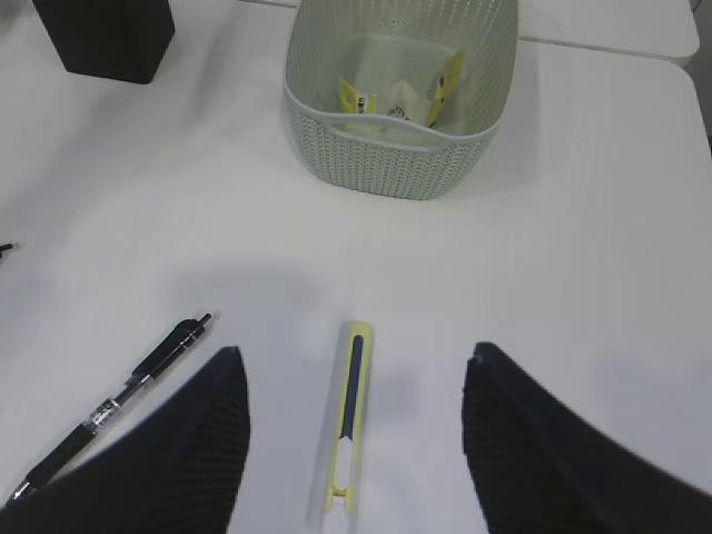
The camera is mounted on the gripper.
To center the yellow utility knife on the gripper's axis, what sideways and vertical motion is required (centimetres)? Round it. left by 0 cm / down by 17 cm
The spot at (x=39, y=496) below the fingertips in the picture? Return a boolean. true
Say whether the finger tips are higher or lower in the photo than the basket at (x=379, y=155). lower
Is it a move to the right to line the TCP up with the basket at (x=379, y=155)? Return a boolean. true
